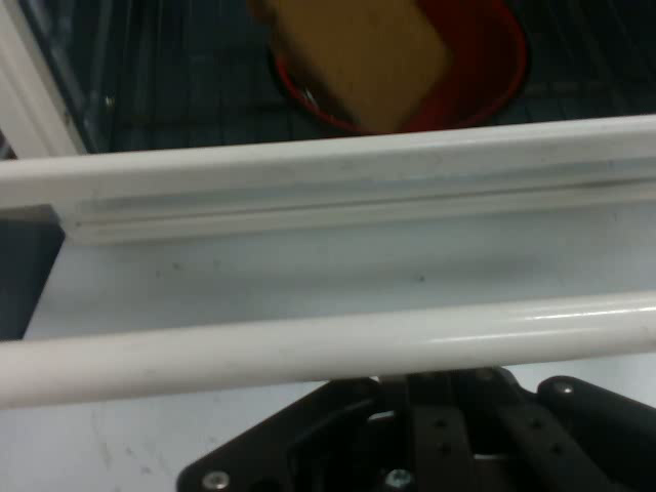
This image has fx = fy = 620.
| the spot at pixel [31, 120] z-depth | 368 millimetres |
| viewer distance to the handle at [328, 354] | 129 millimetres |
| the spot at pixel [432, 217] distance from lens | 446 millimetres |
